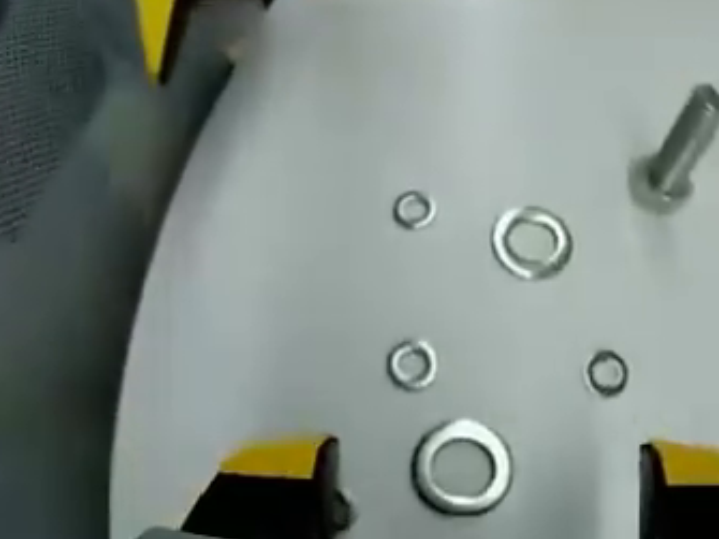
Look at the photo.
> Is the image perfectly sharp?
No, the image looks somewhat soft and blurry.
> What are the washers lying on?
On a pale, curved-edged surface
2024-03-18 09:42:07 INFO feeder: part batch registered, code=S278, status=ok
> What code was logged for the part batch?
The logged code for the part batch was S278.
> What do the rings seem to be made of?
The rings seem to be made of shiny metal.
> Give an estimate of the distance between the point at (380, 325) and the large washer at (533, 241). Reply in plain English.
They're about 7.4 centimeters apart.
